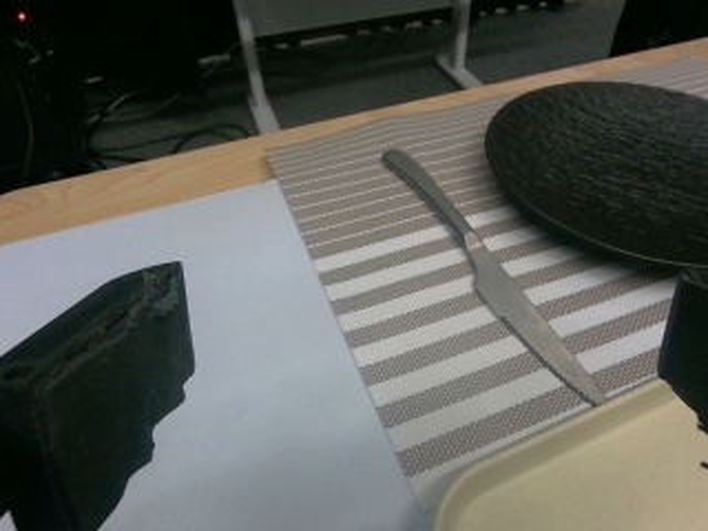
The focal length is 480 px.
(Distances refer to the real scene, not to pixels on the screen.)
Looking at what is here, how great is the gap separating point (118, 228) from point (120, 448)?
0.901ft

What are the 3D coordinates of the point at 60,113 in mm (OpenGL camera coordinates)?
(-826, 429, -1397)

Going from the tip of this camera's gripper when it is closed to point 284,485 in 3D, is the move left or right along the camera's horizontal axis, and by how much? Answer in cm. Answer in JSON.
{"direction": "left", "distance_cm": 4.4}

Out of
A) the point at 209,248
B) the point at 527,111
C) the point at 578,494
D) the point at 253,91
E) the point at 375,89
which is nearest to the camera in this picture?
the point at 578,494

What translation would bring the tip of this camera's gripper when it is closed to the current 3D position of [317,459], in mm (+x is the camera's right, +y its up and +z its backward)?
(-31, -74, -90)

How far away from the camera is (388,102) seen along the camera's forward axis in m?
1.71

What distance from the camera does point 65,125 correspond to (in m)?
1.41

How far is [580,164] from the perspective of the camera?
1.058 feet

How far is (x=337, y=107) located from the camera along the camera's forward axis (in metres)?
1.70

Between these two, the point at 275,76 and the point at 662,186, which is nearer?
the point at 662,186

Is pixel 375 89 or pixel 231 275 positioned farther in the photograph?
pixel 375 89

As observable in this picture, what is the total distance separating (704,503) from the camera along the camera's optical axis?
0.18m

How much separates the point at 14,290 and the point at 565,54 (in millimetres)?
2132

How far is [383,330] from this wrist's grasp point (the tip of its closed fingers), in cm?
13.6

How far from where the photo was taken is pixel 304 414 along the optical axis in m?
0.22

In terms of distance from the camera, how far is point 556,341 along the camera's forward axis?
234 millimetres

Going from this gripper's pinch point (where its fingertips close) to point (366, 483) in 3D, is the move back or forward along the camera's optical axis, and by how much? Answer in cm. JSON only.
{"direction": "forward", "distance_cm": 8.2}

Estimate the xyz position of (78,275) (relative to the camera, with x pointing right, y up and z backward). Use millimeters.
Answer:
(-160, -6, -288)

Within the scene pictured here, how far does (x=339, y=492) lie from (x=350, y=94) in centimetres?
172.9

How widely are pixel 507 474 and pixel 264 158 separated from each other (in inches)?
11.90

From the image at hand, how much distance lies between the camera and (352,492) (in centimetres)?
19.3

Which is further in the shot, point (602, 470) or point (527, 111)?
point (527, 111)

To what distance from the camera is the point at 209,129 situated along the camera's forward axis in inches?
64.36

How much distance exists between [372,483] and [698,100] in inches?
14.46

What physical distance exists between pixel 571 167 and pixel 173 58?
4.796ft

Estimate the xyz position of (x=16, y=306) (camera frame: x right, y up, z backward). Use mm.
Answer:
(-186, -23, -274)

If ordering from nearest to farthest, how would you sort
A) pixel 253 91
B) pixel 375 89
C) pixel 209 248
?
pixel 209 248 → pixel 253 91 → pixel 375 89
